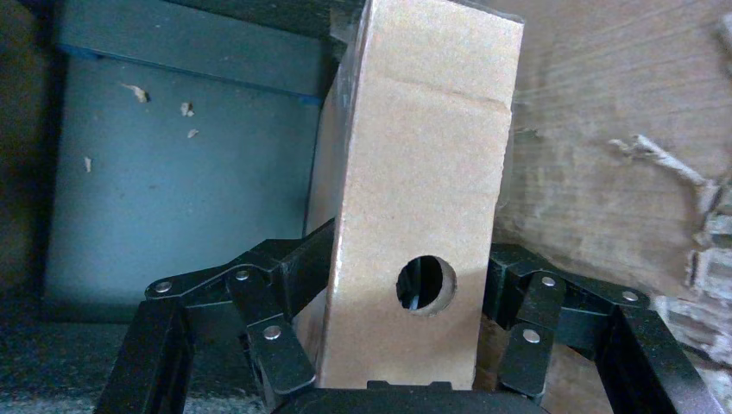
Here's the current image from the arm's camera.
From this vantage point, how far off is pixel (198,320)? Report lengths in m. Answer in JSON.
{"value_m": 0.10}
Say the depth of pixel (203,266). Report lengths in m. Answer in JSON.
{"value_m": 0.27}
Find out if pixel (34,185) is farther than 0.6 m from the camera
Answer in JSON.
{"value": false}
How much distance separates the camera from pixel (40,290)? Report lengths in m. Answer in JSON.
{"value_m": 0.25}
